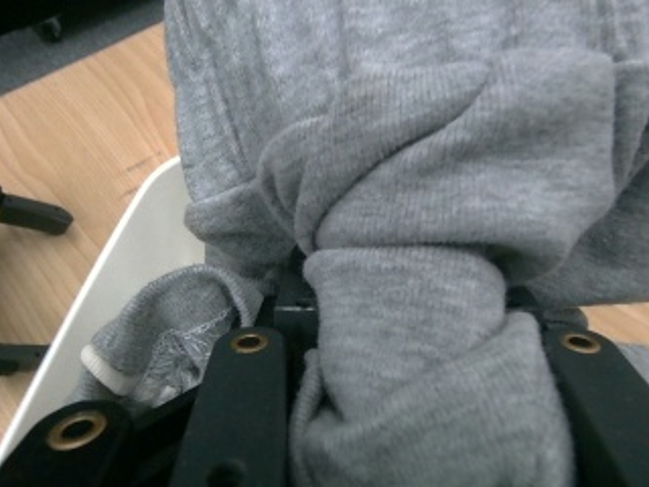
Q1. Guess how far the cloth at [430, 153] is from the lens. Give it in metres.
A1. 0.066 m.

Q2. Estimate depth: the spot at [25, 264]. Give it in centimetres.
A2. 31.7 cm.

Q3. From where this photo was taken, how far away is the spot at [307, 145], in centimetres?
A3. 7.5 cm.

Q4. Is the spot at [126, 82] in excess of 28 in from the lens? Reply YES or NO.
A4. NO.

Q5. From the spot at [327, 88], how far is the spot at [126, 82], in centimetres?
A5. 39.2 cm.

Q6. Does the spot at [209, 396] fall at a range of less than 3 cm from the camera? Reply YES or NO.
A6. NO.

